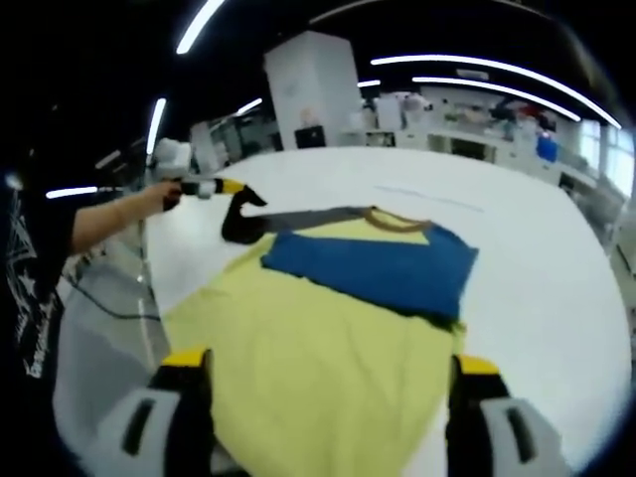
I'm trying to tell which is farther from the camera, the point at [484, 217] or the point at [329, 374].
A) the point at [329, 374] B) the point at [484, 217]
B

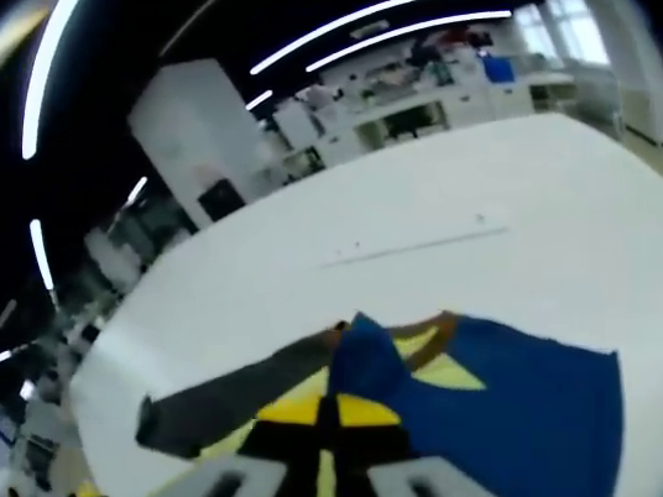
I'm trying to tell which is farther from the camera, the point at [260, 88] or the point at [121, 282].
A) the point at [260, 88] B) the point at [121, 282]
A

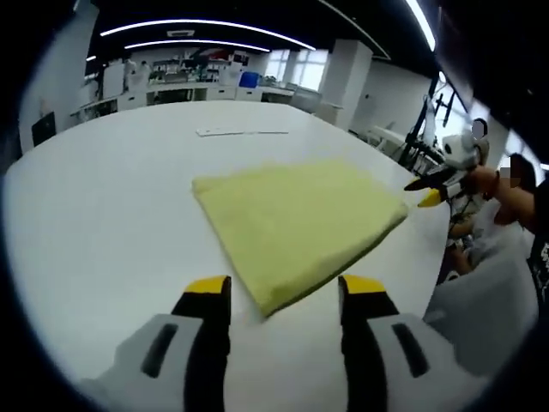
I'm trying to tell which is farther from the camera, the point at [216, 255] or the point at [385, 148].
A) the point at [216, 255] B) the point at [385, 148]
B

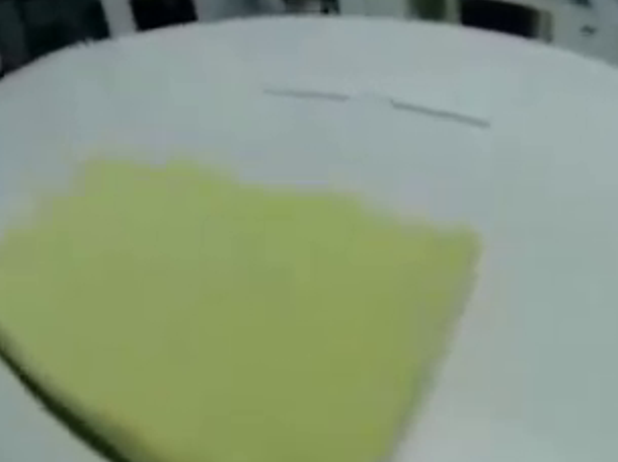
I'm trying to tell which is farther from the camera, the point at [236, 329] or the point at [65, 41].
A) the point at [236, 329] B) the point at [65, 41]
B

